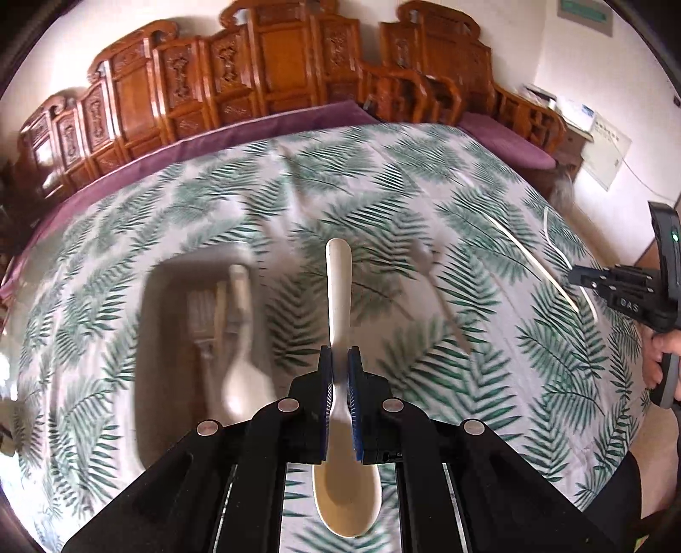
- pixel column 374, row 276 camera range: 28.1 cm
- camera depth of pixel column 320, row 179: 39.2 cm
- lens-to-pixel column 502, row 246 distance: 31.3 cm
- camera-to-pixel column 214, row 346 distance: 23.0 cm
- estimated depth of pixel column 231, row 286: 26.4 cm
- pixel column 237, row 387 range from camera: 18.4 cm
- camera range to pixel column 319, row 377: 10.0 cm
